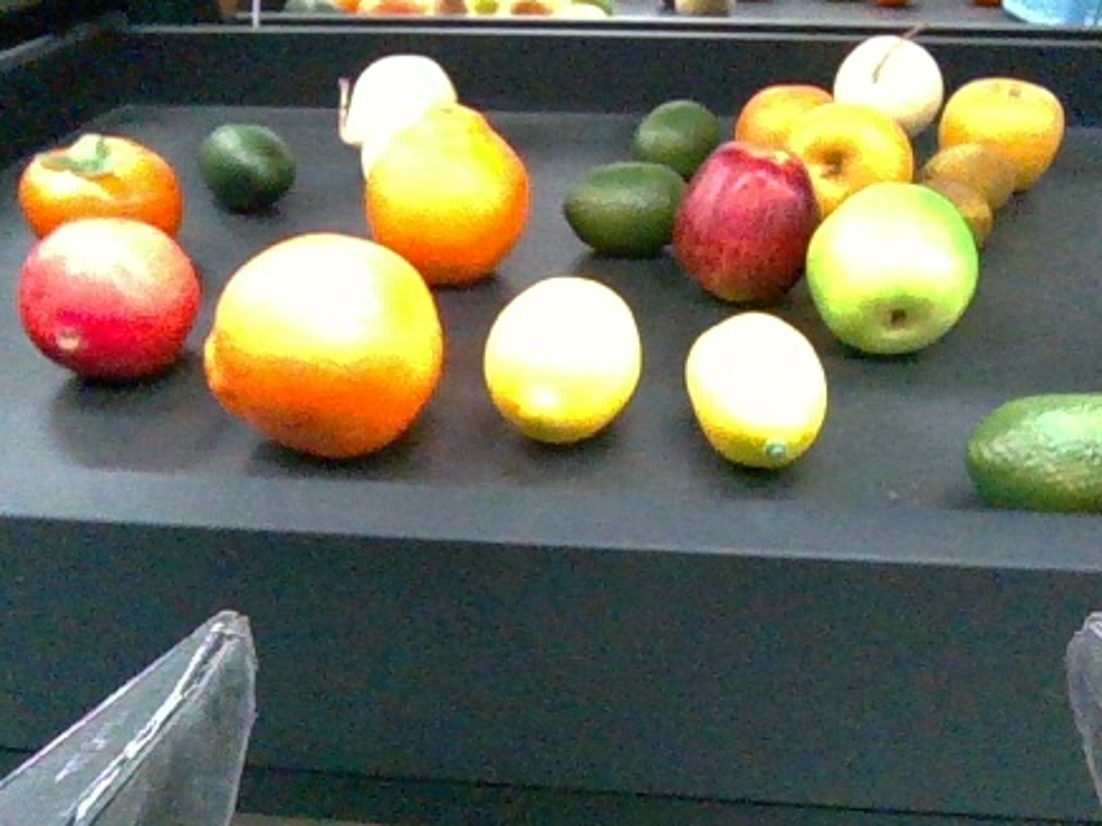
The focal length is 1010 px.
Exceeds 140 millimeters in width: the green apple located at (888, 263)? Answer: no
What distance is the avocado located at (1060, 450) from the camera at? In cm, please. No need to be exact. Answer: Somewhere near 37 centimeters.
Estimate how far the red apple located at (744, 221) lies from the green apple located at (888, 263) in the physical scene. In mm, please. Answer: Best guess: 84 millimeters.
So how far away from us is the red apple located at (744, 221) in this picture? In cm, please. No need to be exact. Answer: Close to 54 centimeters.
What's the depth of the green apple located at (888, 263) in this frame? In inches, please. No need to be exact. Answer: About 19 inches.
